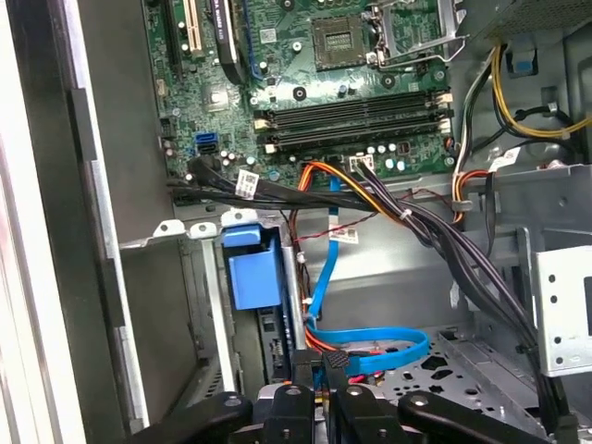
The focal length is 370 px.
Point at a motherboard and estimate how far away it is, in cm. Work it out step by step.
Pixel: (270, 87)
Endpoints: (155, 92), (449, 92)
Size in pixels = 449 - 155 = 294 px
Real size: about 24.1 cm
Depth = focal length * real size / size in pixels = 370 * 24.1 / 294 = 30.3 cm
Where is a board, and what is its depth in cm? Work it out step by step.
Pixel: (198, 101)
Endpoints: (156, 92), (409, 92)
Size in pixels = 409 - 156 = 253 px
Real size: about 21.1 cm
Depth = focal length * real size / size in pixels = 370 * 21.1 / 253 = 30.9 cm
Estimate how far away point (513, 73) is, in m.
0.315
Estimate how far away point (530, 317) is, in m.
0.207
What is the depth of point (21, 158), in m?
0.158
